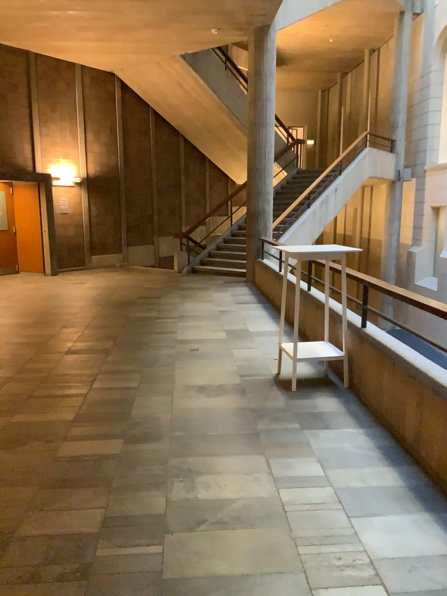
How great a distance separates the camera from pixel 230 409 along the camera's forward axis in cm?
374

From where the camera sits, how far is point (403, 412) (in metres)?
3.22

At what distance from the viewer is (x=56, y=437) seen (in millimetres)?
3281

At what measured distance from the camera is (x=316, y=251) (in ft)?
13.2

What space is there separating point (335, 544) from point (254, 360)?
2.67 meters

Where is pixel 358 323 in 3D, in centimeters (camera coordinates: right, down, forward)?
(114, 27, 416)

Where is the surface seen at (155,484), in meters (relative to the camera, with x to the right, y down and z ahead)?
(-0.37, 1.07, 2.74)

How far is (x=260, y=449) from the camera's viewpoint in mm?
3137

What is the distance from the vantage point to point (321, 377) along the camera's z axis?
4.40m

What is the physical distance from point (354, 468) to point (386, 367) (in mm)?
855

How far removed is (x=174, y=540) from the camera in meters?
2.28

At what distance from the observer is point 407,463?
9.81 feet

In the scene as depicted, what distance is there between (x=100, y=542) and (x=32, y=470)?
2.73 feet

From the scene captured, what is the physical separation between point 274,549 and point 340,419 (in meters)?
1.53

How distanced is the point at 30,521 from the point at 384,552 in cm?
167

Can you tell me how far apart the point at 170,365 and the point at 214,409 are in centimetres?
108

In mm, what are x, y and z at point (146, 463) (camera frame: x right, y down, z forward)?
(-453, 1027, 2963)

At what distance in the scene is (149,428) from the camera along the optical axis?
3.42m
